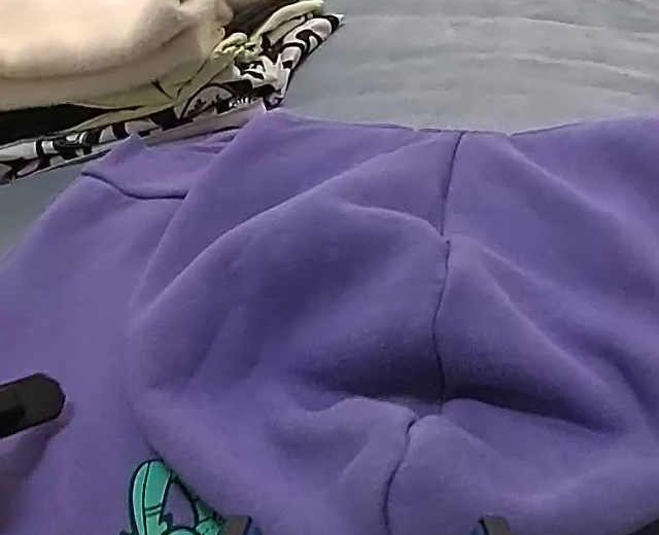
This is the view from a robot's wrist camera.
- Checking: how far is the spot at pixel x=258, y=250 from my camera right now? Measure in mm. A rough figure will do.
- about 232 millimetres
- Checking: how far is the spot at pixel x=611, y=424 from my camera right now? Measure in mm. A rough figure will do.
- about 175 millimetres
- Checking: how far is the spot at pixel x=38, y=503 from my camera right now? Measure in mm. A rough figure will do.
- about 209 millimetres
